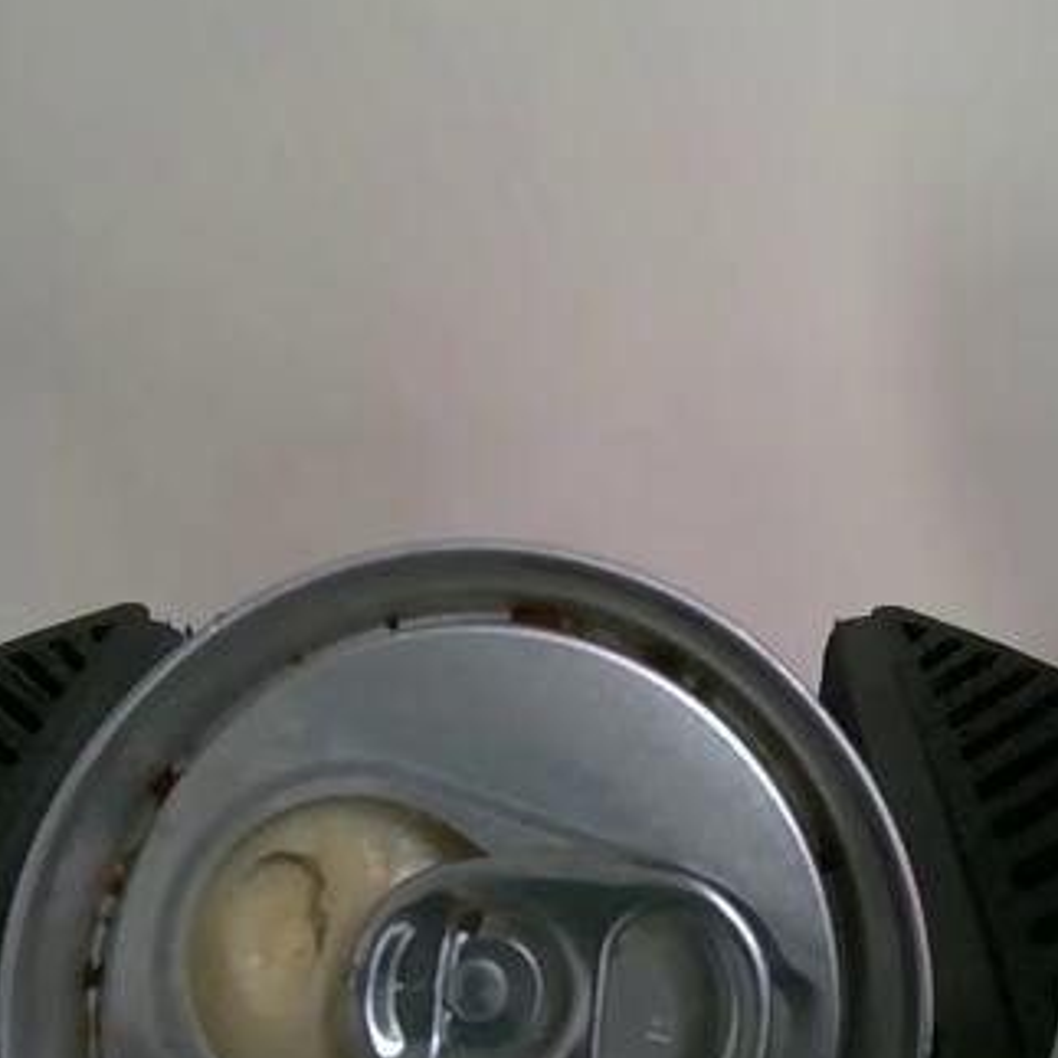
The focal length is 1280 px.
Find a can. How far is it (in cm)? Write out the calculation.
Position in the image: (617, 1007)
Edge pixels: (8, 940), (922, 940)
Size in the image = 922 - 8 = 914 px
Physical size ≈ 5.9 cm
Depth = focal length · physical size / size in the image = 1280 · 5.9 / 914 = 8.3 cm
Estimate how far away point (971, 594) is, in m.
0.24
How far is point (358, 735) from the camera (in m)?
0.09
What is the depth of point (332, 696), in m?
0.09
